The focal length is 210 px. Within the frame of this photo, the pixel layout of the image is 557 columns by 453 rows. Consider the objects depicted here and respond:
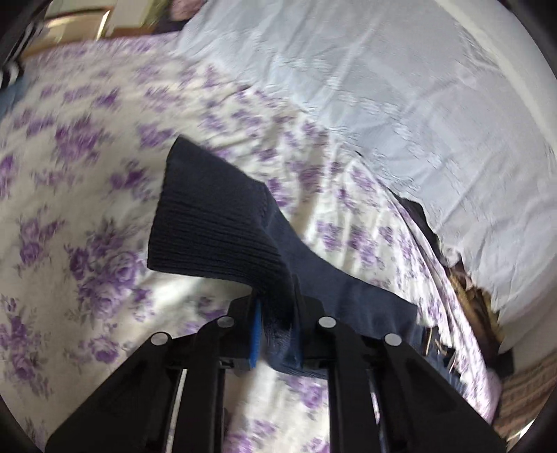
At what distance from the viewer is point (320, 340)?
2.76 inches

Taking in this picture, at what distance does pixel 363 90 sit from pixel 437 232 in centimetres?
45.9

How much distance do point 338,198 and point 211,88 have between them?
31.4 centimetres

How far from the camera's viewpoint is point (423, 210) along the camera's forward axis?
0.507 meters

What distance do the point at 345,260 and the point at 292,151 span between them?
0.197 meters

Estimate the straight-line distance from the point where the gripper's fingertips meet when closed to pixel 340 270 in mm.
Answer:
103

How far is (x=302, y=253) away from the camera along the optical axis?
19.0 cm

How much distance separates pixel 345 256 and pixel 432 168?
0.447m

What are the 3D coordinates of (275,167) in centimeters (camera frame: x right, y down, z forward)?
(0.0, -8.0, 26.9)

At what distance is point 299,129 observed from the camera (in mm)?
399

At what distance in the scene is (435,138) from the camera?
40.3 cm

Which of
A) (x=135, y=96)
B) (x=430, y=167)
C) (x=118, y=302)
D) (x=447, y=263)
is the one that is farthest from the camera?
(x=447, y=263)

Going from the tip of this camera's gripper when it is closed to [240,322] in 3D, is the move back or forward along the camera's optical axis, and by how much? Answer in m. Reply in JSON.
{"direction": "back", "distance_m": 0.053}

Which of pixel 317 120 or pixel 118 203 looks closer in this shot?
pixel 118 203

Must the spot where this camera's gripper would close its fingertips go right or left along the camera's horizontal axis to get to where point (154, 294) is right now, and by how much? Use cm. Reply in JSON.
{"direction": "left", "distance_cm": 7.1}

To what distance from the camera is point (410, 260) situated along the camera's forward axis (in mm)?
363

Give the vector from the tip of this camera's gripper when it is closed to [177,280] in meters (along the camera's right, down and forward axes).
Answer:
(-0.061, -0.003, -0.011)

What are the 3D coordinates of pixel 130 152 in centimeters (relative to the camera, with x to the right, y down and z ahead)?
(-13.2, -6.9, 14.9)

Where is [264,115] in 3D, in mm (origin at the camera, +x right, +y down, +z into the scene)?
(-23, -221, 373)

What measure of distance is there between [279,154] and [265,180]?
8.1cm

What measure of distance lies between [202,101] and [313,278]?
30.6cm

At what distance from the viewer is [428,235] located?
0.523 metres

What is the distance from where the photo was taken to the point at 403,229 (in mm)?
406

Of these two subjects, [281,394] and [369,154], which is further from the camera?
[369,154]

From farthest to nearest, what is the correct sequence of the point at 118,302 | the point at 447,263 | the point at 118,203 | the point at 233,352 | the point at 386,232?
the point at 447,263 → the point at 386,232 → the point at 118,203 → the point at 118,302 → the point at 233,352

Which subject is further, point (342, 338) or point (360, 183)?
point (360, 183)

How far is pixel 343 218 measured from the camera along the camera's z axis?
28.8cm
